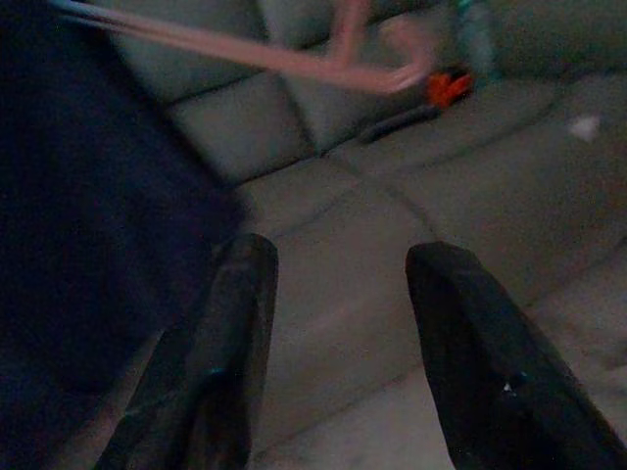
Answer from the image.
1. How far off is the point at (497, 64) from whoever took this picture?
The camera is 103.7 cm from the point at (497, 64).
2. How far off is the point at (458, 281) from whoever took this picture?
The camera is 7.3 cm from the point at (458, 281).
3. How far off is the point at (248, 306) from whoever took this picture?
The camera is 6.6 cm from the point at (248, 306).
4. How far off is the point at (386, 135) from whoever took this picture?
The camera is 86.8 cm from the point at (386, 135).
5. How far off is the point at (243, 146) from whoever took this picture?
The camera is 88.4 cm from the point at (243, 146).
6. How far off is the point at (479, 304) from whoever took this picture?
The camera is 6.7 cm from the point at (479, 304).
